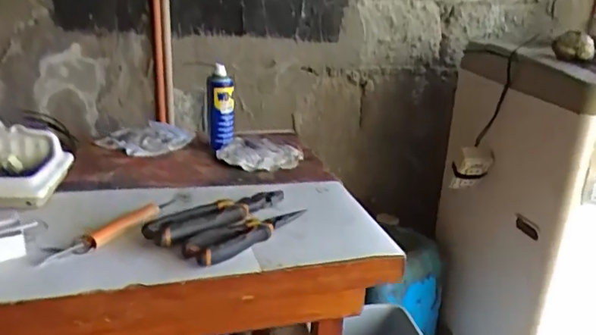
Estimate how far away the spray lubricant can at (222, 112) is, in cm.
103.9
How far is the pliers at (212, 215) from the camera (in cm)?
74.1
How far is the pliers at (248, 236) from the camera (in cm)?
71.3
